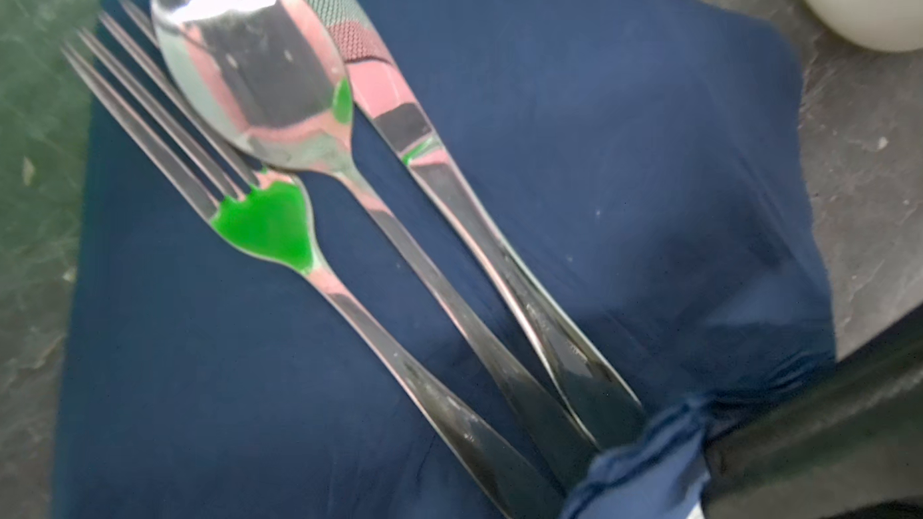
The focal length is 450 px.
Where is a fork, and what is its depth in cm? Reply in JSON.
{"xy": [255, 205], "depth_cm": 10.9}
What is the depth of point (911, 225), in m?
0.156
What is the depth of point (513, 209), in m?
0.121
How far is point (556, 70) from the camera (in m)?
0.125
